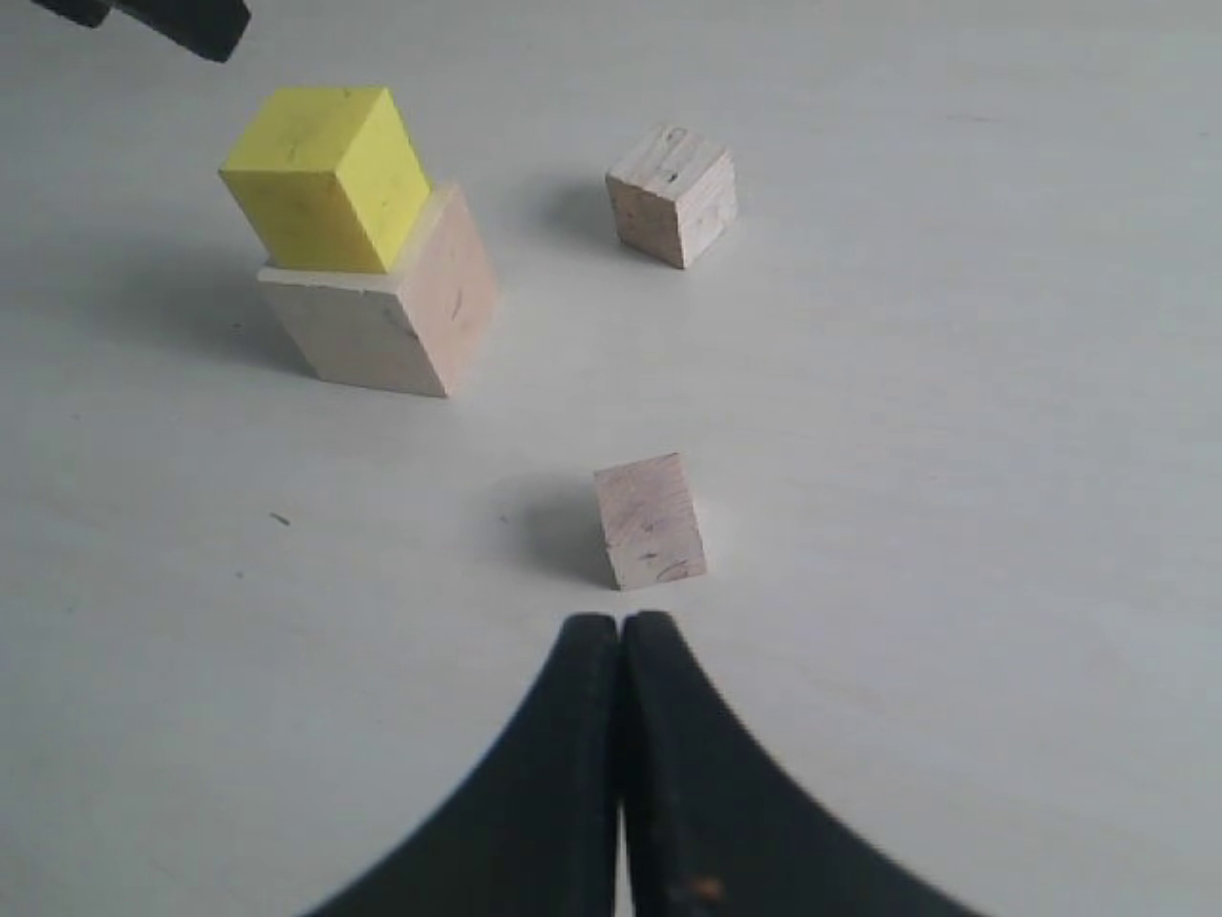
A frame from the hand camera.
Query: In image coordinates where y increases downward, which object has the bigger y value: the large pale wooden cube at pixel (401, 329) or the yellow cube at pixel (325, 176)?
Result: the large pale wooden cube
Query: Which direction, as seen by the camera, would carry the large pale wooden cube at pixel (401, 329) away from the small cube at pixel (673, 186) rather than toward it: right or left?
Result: left
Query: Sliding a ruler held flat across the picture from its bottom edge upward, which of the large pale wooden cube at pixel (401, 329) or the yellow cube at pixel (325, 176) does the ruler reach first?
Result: the large pale wooden cube
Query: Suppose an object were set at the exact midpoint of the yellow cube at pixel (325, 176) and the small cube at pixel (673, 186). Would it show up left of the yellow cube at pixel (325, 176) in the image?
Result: no
